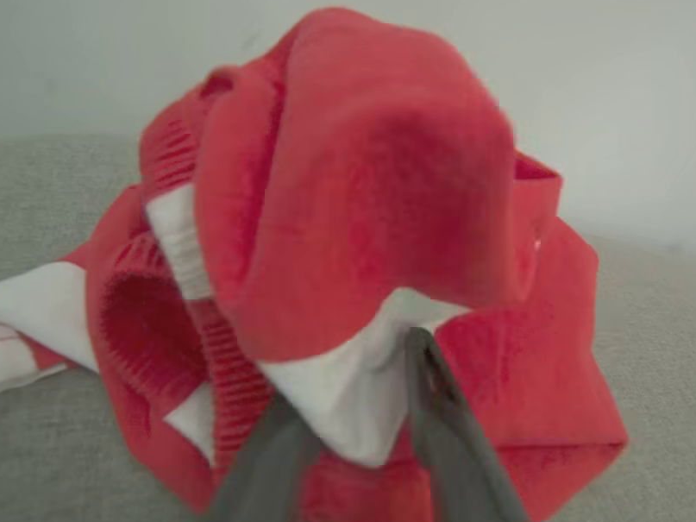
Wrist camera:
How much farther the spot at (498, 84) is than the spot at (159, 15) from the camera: 6.5 centimeters.
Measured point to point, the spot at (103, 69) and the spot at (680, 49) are 43.8 centimeters apart.
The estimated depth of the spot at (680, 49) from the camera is 34.1 centimeters.
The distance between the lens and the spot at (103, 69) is 29.5 centimeters.
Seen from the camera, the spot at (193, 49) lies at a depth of 29.6 centimeters.
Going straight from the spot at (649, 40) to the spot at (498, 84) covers 12.6 centimeters.
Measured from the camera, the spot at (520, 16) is 30.9 centimeters away.
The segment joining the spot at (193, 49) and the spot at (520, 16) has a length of 22.6 centimeters.
